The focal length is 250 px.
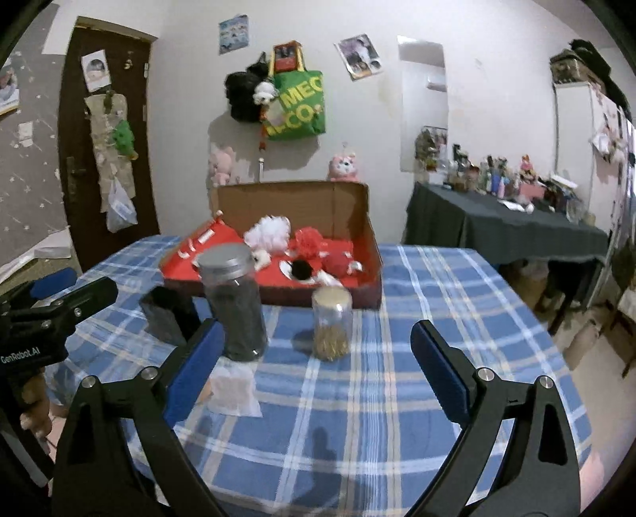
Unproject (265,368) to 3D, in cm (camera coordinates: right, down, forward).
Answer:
(-5.6, 12.7, 24.7)

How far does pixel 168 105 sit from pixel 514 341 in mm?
2023

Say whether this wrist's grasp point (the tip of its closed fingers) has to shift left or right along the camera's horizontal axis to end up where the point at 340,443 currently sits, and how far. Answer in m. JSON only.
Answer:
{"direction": "right", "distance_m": 0.020}

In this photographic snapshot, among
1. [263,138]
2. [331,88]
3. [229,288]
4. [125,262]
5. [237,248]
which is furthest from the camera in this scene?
[263,138]

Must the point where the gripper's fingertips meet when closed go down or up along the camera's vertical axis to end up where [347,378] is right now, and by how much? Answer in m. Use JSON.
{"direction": "down", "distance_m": 0.095}

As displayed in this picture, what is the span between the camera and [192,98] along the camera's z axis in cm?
123.7

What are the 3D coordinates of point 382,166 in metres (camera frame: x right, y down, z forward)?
(0.389, -0.509, 1.328)

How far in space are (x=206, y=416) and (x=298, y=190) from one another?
0.467 meters

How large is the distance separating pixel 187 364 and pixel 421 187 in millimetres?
1347

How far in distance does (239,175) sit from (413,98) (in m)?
1.166

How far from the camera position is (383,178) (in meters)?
1.359

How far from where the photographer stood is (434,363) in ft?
0.269

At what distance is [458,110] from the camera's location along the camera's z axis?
1.112m

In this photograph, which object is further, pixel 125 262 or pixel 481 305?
pixel 125 262

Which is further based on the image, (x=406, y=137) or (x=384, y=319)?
(x=406, y=137)

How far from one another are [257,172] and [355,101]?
729 millimetres

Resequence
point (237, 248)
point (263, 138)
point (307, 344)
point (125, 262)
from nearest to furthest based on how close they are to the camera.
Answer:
point (237, 248)
point (307, 344)
point (125, 262)
point (263, 138)

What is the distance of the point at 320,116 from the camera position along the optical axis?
43.59 inches

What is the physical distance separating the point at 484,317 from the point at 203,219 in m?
1.700

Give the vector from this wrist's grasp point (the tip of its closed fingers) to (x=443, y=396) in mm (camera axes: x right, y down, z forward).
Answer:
(46, 16, -59)

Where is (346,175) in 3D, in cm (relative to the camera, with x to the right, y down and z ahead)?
(16.8, -42.6, 128.9)

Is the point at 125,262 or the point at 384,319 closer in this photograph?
the point at 384,319

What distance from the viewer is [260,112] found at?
3.635 feet

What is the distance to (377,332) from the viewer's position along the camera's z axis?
0.979ft

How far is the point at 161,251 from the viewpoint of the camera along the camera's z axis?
54.5cm

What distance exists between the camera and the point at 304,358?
0.861 feet

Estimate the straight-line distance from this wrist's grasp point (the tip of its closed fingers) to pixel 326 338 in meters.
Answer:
0.131
